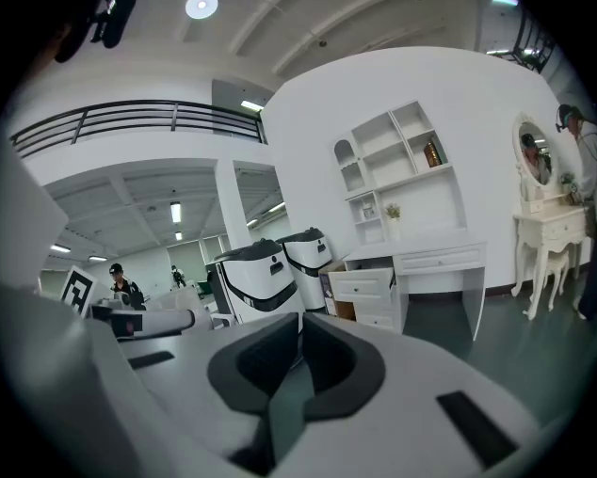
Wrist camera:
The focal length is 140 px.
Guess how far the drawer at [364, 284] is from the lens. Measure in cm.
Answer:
77.5cm
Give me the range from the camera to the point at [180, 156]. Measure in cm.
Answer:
133.5cm
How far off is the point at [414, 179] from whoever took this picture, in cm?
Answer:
99.2cm
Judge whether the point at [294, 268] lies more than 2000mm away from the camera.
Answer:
no
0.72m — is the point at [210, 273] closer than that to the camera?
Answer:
no
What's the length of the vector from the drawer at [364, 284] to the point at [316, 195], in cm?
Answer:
140.2cm
